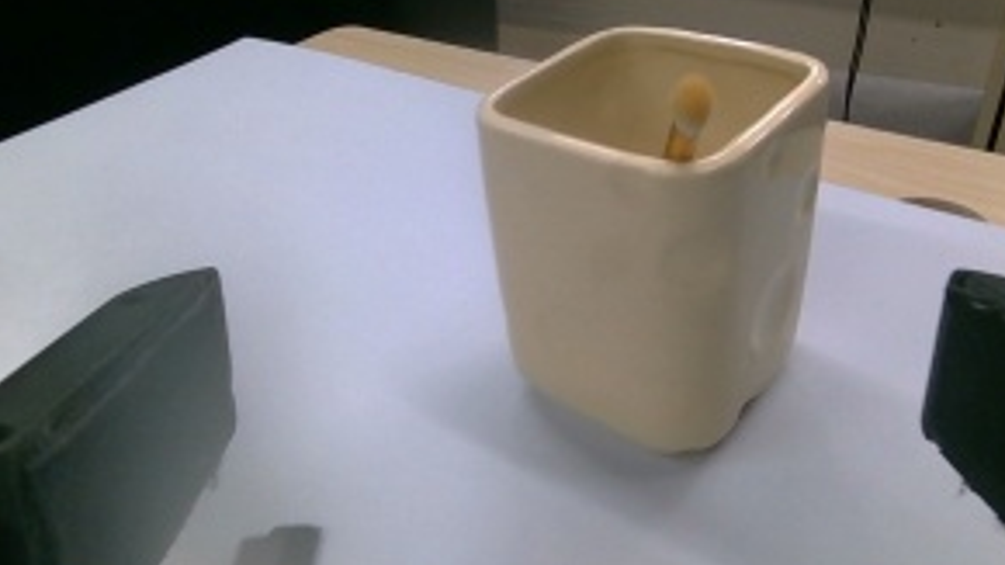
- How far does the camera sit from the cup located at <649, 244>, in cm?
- about 19.0 centimetres
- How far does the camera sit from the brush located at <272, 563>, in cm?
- about 22.8 centimetres
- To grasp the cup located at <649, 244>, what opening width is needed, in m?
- about 0.097 metres
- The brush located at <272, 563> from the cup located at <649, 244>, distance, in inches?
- about 5.9 inches
